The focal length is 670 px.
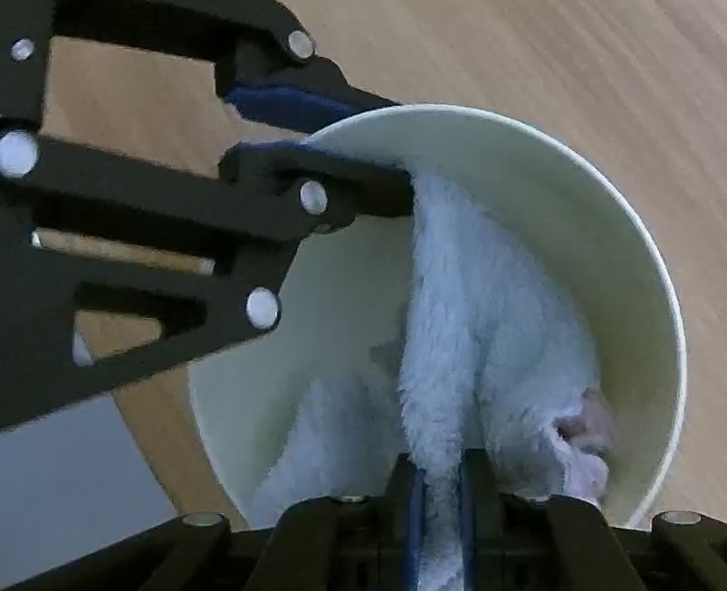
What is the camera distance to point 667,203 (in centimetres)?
21.1

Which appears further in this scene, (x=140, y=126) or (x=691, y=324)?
(x=140, y=126)

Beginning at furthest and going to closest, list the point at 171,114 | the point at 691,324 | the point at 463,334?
the point at 171,114 > the point at 691,324 > the point at 463,334

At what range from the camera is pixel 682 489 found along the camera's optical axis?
0.21 metres

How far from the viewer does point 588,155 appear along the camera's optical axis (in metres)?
0.22

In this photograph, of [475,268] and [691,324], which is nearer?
[475,268]

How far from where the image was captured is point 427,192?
0.14 meters

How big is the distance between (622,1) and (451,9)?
0.207 ft

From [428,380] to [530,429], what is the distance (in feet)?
0.07

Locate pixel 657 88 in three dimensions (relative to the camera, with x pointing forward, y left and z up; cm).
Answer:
(21.2, -9.9, 7.2)

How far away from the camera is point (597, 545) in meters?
0.08

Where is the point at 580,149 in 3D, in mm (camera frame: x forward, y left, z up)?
(220, -72, 50)

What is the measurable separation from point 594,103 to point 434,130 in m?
0.11

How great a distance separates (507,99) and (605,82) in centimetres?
3.5

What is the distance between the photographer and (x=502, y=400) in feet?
0.45

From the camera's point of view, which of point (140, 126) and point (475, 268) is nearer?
point (475, 268)

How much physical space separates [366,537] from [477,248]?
0.217 feet

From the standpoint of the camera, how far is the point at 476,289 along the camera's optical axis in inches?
5.51

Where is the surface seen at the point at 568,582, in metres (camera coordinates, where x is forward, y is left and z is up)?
(0.072, -0.023, -0.033)

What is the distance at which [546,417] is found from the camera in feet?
0.43

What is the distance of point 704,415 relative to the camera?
0.21 metres

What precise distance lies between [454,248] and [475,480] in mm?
49

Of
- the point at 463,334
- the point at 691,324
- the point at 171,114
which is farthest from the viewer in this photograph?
the point at 171,114
